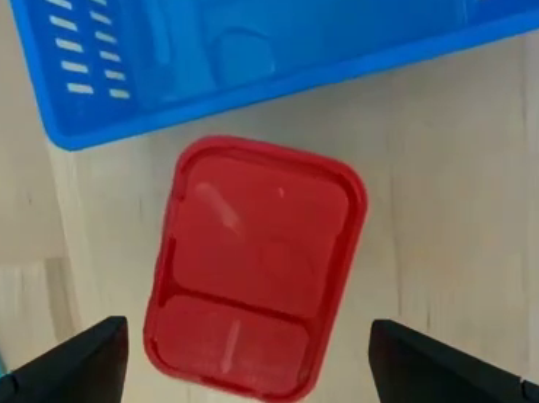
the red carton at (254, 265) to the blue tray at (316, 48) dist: 4.2 inches
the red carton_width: 1.8 inches
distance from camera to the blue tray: 7.0 inches
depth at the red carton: 4.6 inches
